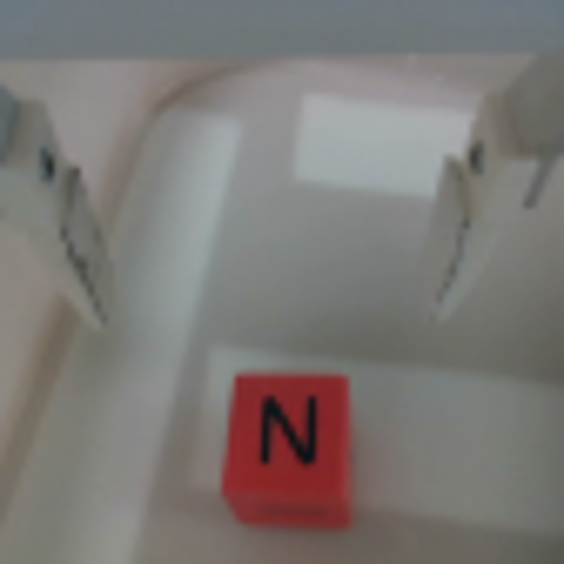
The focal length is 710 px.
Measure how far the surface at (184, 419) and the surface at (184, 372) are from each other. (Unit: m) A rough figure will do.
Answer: 0.02 m
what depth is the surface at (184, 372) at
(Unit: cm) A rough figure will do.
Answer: 25 cm
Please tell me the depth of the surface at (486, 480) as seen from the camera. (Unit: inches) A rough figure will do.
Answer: 9 in
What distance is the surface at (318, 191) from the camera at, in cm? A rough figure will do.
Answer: 29 cm
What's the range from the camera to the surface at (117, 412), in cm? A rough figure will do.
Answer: 24 cm
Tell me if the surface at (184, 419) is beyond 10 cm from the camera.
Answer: yes
